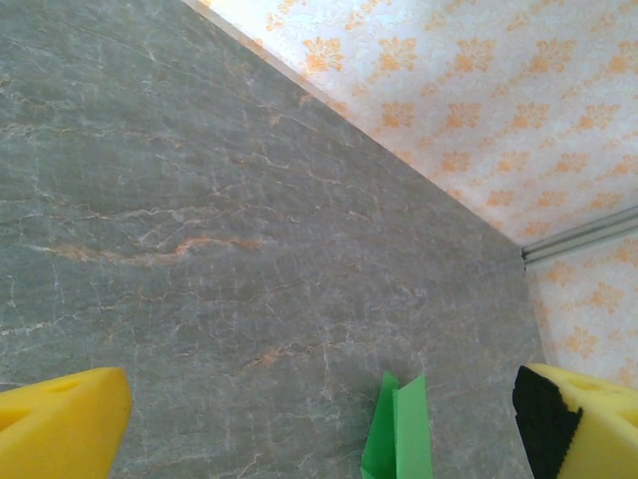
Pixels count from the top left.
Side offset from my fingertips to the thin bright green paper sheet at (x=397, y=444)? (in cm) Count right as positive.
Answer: +6.6
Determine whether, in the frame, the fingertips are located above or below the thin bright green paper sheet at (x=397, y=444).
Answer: above
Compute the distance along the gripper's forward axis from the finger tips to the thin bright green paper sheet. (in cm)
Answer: 15.3
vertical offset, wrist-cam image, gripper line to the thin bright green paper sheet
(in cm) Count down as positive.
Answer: +22.6
